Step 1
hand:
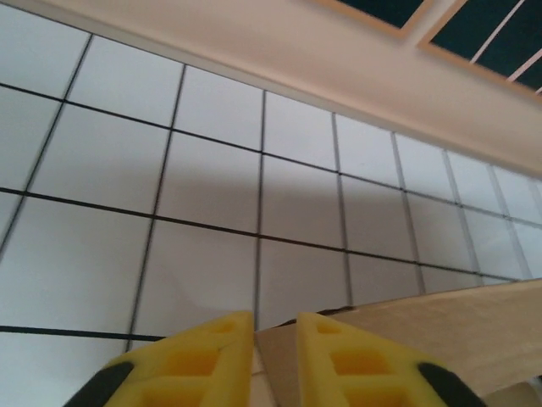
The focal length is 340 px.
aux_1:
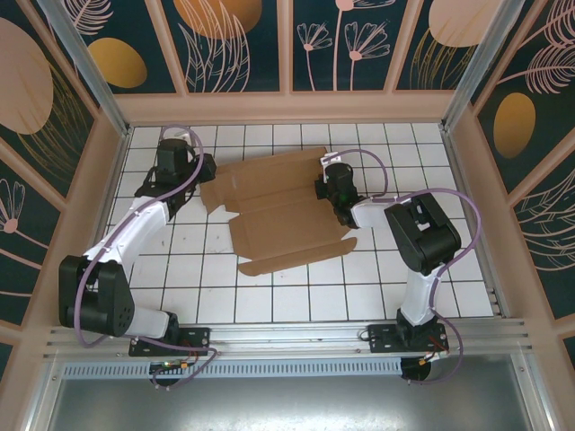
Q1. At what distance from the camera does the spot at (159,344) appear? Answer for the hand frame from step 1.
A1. around 0.072 m

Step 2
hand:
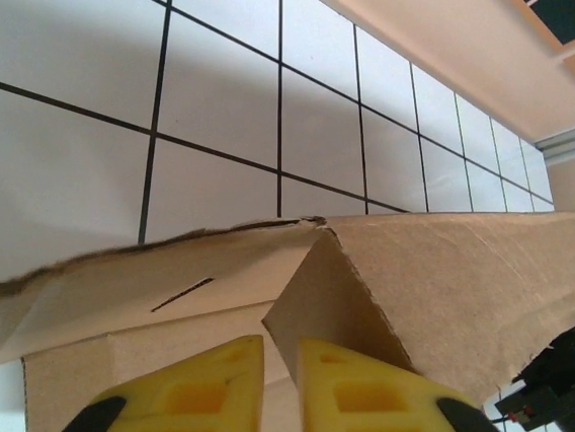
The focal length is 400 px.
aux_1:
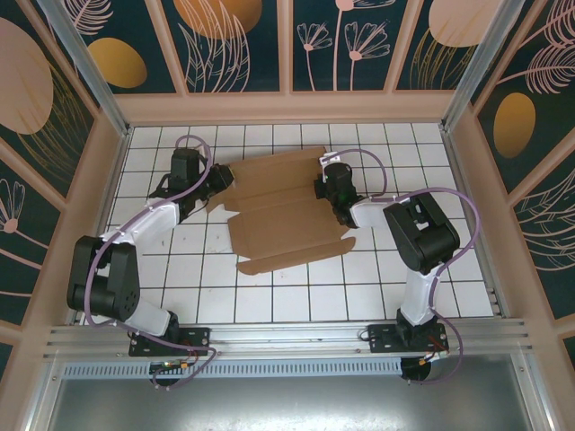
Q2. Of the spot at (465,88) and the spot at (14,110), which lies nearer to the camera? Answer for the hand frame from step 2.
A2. the spot at (14,110)

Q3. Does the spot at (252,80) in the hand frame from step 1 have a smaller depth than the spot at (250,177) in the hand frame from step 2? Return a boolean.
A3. false

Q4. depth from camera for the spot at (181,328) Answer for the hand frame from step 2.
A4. around 0.231 m

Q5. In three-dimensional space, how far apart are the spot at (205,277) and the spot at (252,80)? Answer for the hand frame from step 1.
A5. around 0.255 m

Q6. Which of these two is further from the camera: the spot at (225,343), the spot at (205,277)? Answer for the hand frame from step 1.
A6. the spot at (205,277)

